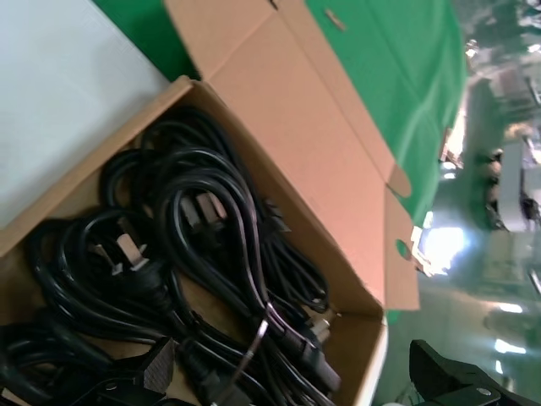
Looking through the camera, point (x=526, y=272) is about 3.439 m away.
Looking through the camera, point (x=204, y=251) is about 0.189 m away.
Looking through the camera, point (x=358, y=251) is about 0.279 m away.
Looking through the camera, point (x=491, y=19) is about 3.724 m away.
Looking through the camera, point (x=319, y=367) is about 0.214 m away.
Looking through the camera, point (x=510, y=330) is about 3.178 m away.
